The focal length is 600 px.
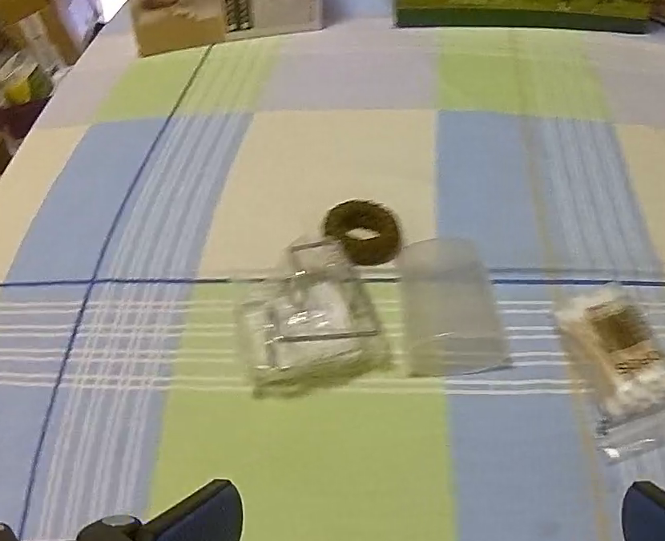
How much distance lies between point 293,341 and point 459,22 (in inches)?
15.26

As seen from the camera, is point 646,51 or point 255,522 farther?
point 646,51

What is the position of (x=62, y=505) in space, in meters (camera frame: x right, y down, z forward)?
(-0.142, 0.113, 0.266)

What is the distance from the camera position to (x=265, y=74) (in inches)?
19.85

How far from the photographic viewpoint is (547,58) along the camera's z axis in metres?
0.51

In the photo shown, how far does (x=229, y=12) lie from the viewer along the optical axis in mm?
525

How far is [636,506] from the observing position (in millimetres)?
114

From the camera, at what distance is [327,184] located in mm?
406

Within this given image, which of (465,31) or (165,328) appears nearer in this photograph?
(165,328)

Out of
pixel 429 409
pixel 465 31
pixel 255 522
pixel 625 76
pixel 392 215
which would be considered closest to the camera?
pixel 255 522

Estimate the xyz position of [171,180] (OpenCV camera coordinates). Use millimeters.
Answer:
(-118, -66, 421)

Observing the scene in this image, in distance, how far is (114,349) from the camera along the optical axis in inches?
12.97

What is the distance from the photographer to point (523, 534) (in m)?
0.24

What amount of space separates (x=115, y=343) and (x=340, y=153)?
0.20 meters

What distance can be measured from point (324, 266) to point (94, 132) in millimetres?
264

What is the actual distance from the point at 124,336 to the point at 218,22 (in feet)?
1.10

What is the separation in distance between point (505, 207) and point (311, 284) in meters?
0.14

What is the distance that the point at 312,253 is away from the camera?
1.115 feet

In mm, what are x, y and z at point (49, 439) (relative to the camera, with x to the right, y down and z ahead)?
(-158, 86, 293)

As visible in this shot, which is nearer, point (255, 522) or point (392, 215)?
point (255, 522)

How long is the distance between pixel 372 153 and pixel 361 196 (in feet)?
0.15

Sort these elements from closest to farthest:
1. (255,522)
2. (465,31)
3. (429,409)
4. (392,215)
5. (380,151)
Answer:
(255,522) → (429,409) → (392,215) → (380,151) → (465,31)

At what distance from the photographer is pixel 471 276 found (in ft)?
1.13
